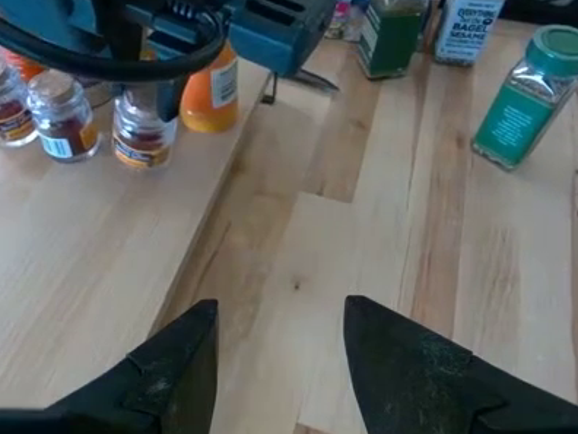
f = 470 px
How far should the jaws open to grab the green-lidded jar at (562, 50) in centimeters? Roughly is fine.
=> 4 centimeters
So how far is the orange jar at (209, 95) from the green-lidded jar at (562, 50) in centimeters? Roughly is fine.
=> 25 centimeters
